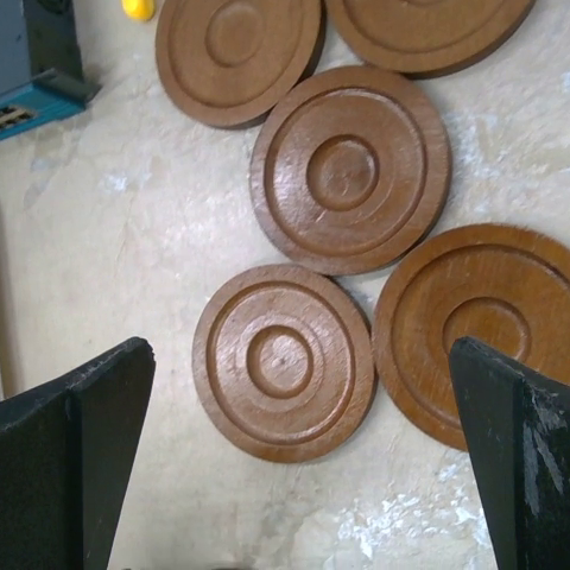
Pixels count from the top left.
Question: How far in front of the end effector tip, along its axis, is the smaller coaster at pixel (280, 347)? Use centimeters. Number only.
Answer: 7.5

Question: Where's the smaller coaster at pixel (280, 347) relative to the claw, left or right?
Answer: left

